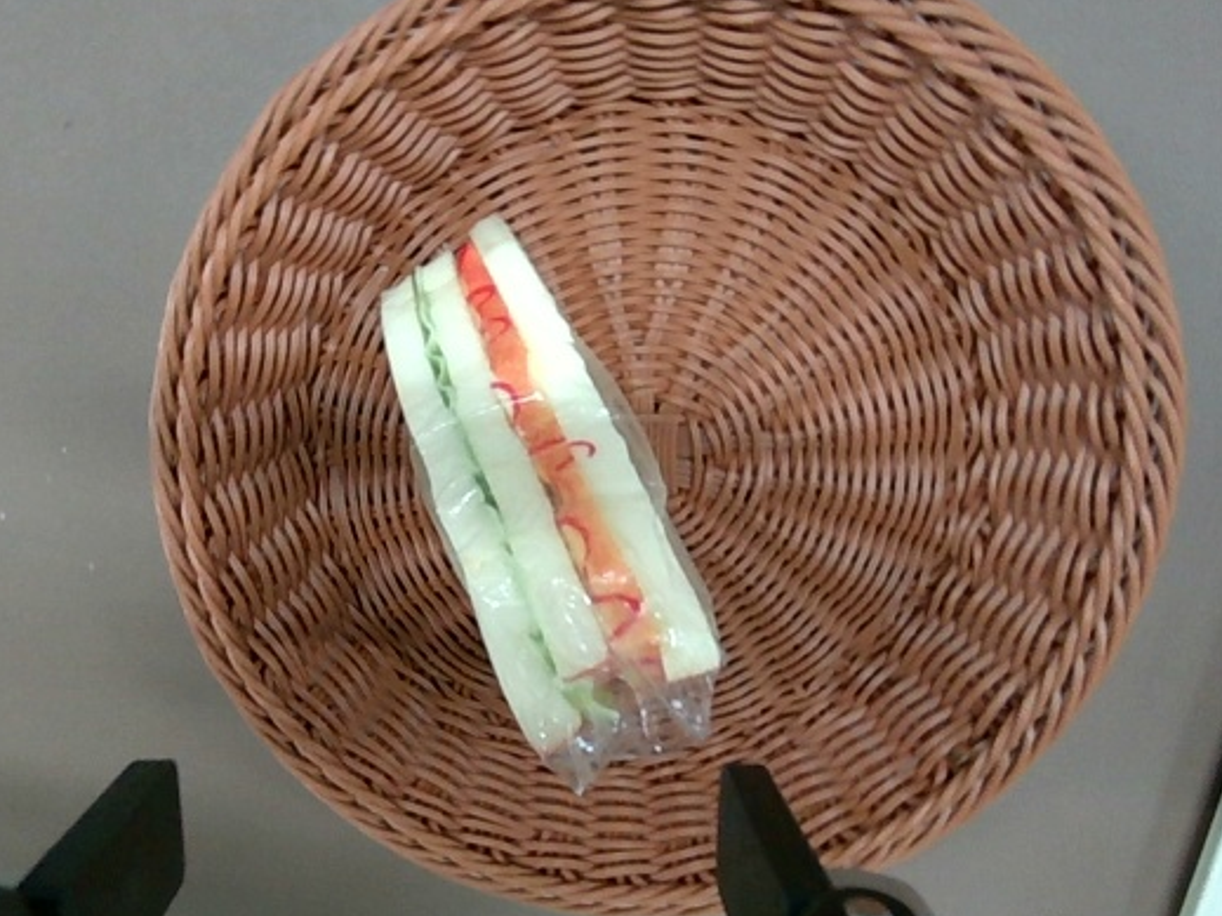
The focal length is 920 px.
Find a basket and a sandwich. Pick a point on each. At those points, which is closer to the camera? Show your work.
Basket: at (895, 264), depth ≈ 28.4 cm
Sandwich: at (542, 512), depth ≈ 21.6 cm
Comparison: 21.6 < 28.4
Closer to the camera: sandwich
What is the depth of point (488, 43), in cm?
24.4
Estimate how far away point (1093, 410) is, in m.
0.259
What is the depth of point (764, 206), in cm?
28.1
